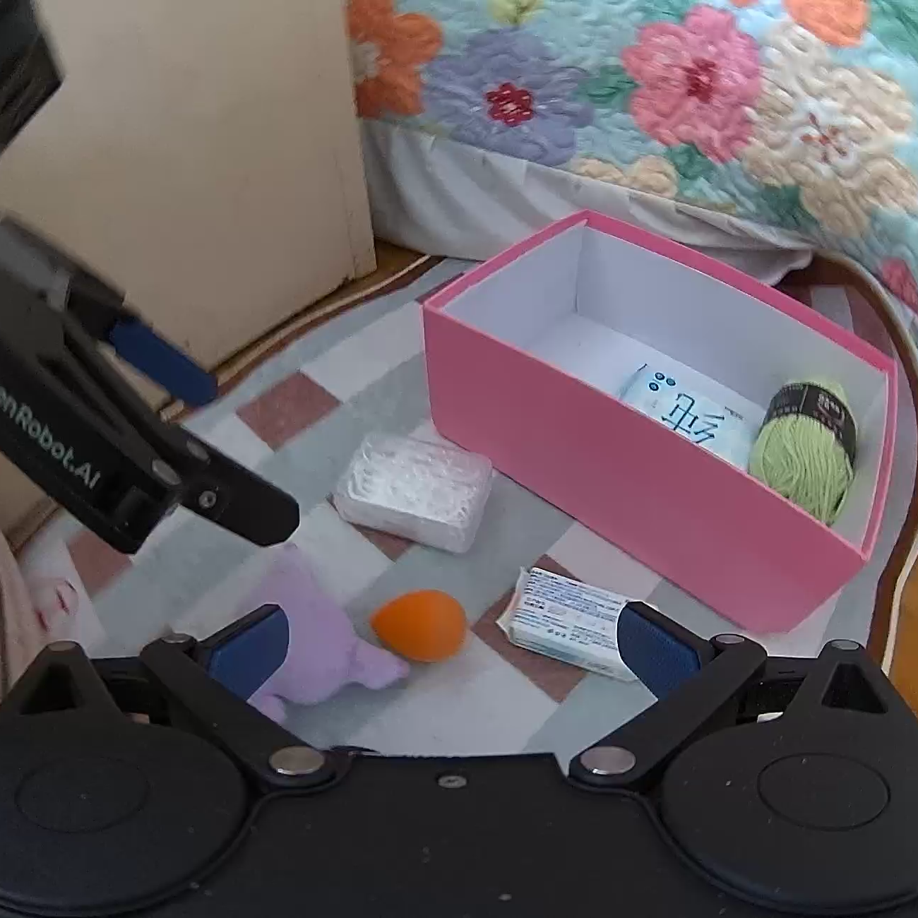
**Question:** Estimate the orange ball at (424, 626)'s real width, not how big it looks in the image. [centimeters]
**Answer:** 4.6 cm

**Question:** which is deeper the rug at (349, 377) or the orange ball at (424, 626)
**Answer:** the rug

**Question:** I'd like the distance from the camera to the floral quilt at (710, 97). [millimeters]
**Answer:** 313 mm

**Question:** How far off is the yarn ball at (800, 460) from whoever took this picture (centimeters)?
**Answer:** 27.9 cm

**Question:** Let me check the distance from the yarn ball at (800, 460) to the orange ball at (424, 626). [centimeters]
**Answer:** 25.1 cm

